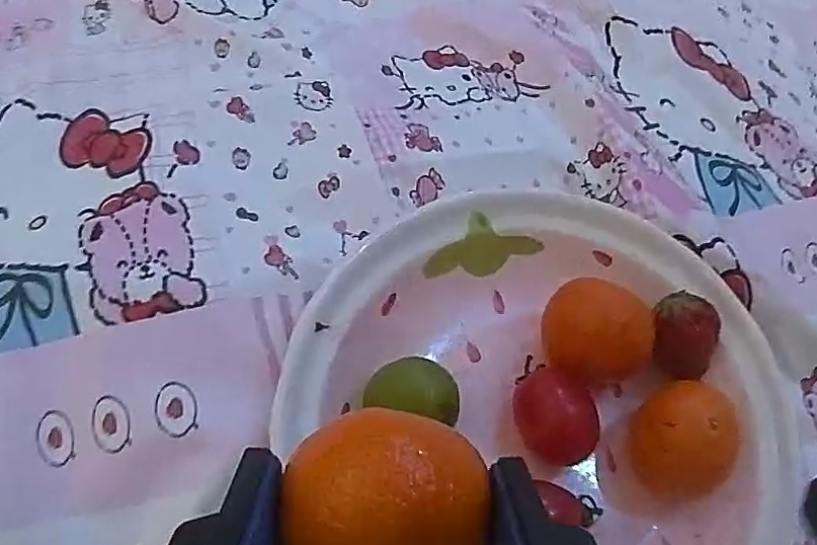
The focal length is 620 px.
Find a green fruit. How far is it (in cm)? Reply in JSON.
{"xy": [414, 383], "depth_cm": 19.6}
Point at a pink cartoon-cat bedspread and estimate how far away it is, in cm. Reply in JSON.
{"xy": [49, 168], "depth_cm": 23.2}
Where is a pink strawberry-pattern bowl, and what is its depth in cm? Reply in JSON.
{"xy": [459, 283], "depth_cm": 23.8}
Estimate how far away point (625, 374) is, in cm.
21.3
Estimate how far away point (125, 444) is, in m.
0.188
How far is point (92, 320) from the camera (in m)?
0.198
